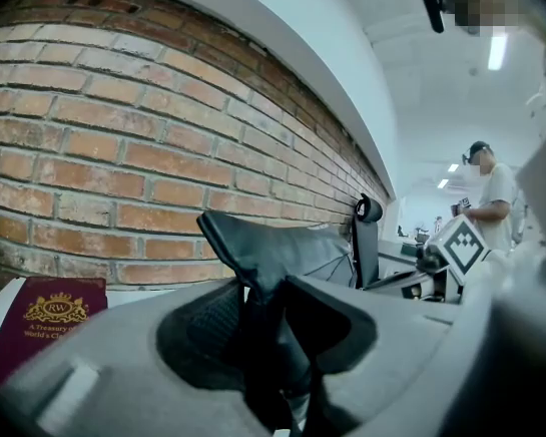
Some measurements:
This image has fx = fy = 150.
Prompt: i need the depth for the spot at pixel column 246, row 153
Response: 365 millimeters

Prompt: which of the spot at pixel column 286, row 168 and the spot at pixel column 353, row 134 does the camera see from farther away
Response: the spot at pixel column 353, row 134

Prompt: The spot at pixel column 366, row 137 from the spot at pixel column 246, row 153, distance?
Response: 706 millimeters

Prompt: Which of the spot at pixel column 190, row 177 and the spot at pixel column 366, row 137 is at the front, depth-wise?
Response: the spot at pixel column 190, row 177

